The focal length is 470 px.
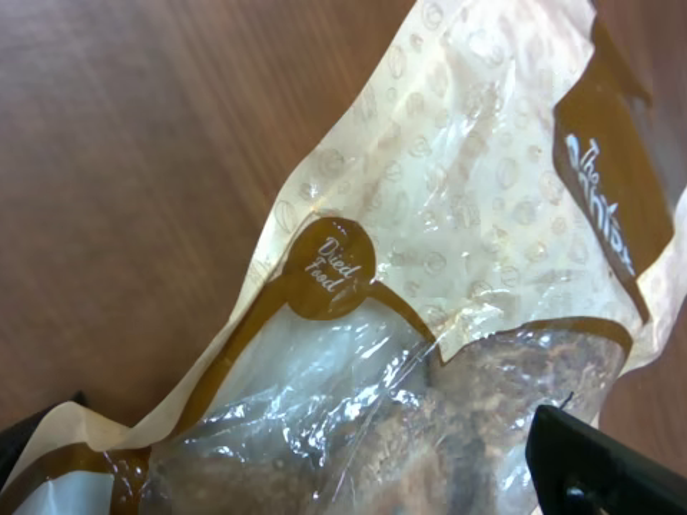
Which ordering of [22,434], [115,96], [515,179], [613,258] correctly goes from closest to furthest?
1. [22,434]
2. [115,96]
3. [515,179]
4. [613,258]

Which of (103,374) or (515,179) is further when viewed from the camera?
(515,179)

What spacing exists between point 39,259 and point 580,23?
167 millimetres

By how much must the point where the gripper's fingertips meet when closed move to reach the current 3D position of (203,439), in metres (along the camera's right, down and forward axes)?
(-0.025, 0.009, 0.013)

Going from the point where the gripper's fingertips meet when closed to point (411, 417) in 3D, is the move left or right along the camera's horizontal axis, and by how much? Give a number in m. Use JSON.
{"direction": "right", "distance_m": 0.027}

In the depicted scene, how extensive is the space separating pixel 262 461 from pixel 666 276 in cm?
16.2

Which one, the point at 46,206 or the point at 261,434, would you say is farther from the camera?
the point at 261,434

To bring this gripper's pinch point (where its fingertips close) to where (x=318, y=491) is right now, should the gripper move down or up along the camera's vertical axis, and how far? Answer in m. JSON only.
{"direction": "down", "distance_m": 0.027}

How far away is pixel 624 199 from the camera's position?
16.8 centimetres

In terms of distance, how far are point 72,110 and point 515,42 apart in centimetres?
12.1

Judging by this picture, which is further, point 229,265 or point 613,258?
point 613,258

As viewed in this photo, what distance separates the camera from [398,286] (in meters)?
0.128

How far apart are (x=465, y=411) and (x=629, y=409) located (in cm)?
8.5

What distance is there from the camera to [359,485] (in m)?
0.126

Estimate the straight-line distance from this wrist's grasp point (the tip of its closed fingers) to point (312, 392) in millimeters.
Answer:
24

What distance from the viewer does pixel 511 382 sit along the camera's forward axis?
147mm

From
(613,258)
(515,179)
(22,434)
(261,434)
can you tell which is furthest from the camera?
(613,258)

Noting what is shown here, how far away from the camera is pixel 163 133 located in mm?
97

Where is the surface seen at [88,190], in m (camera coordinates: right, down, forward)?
(-0.053, -0.014, 0.091)

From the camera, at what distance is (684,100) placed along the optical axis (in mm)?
183

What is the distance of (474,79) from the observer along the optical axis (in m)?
0.133

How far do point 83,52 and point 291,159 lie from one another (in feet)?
0.161

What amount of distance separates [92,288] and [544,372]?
0.134 metres

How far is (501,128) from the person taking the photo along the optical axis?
138 mm

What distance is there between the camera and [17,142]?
0.278 ft

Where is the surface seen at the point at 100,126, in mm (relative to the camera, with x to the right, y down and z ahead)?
(-50, -27, 91)

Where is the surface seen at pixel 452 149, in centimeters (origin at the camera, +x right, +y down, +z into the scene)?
(3.0, -3.0, 13.2)
